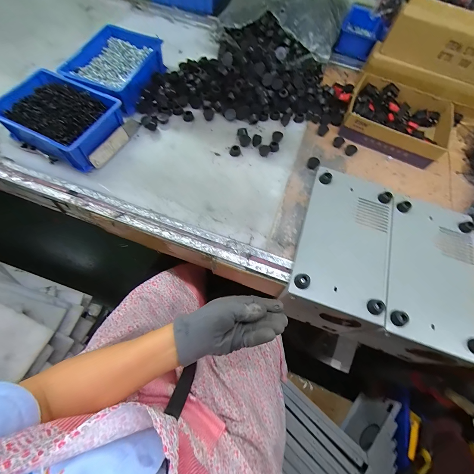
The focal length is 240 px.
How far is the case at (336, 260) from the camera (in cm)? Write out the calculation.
Edge pixels: (371, 182), (326, 330)
Real size ≈ 31.3 cm
Size in the image = √((371 − 326)² + (330 − 182)²) = 155 px
Depth = focal length × real size / size in the image = 240 × 31.3 / 155 = 48.5 cm
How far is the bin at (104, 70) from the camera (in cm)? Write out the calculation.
Edge pixels: (59, 66), (134, 113)
Real size ≈ 19.5 cm
Size in the image = √((134 − 59)² + (113 − 66)²) = 89 px
Depth = focal length × real size / size in the image = 240 × 19.5 / 89 = 52.6 cm
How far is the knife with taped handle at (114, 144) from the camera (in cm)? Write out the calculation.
Edge pixels: (92, 164), (136, 121)
Real size ≈ 12.4 cm
Size in the image = √((136 − 92)² + (164 − 121)²) = 62 px
Depth = focal length × real size / size in the image = 240 × 12.4 / 62 = 48.0 cm
